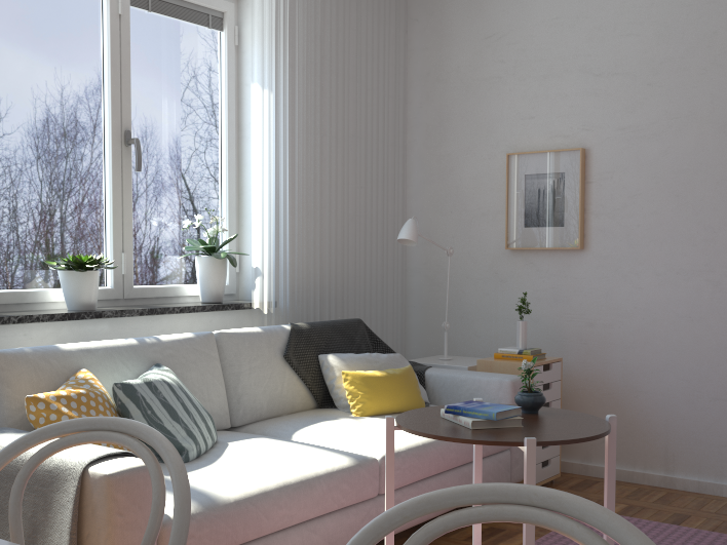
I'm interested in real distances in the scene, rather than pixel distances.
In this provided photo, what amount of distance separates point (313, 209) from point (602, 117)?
156cm

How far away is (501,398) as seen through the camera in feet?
13.7

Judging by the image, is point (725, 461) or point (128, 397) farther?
point (725, 461)

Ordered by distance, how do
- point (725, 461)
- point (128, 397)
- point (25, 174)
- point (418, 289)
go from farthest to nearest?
1. point (418, 289)
2. point (725, 461)
3. point (25, 174)
4. point (128, 397)

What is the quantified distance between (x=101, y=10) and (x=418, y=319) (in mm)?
2509

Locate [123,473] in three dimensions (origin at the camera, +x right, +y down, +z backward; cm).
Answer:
(-63, 53, -234)

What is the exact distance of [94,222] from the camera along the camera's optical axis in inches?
155

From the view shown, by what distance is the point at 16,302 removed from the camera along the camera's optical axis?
3.59 metres

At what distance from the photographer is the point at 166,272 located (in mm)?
4279

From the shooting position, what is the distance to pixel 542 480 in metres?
4.49

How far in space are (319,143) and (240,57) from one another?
578mm

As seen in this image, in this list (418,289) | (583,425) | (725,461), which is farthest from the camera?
(418,289)

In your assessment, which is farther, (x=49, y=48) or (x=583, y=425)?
(x=49, y=48)

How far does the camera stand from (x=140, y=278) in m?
4.15

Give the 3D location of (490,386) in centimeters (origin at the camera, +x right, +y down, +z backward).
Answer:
(59, 53, -421)

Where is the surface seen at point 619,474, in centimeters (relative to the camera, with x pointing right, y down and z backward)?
(132, 105, -470)

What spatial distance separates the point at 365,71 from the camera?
16.3 ft

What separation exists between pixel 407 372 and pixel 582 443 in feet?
4.32

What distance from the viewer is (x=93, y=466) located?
2364 millimetres

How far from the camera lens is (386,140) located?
515 cm

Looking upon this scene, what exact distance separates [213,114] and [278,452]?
1.99m

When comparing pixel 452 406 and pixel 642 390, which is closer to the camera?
pixel 452 406

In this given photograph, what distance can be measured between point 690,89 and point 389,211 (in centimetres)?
169
